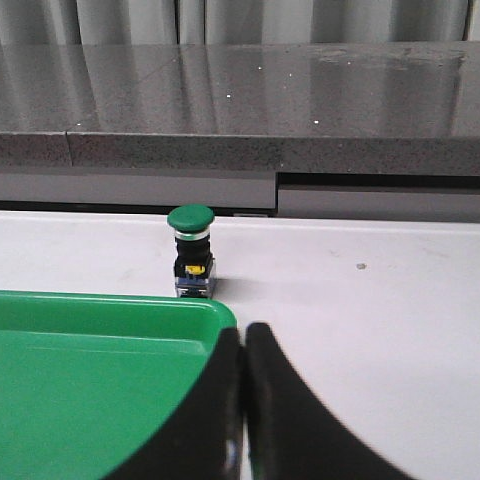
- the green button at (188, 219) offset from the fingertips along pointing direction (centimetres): 26.9
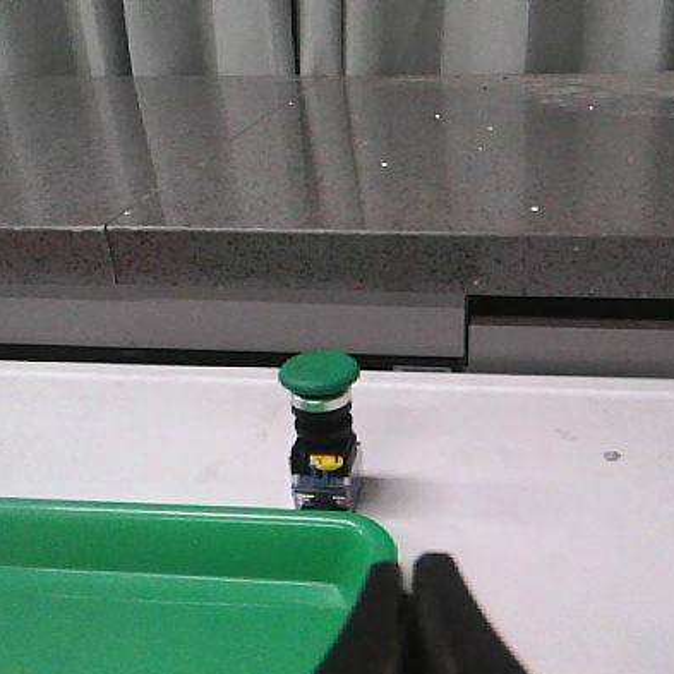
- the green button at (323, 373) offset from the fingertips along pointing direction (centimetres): 27.2
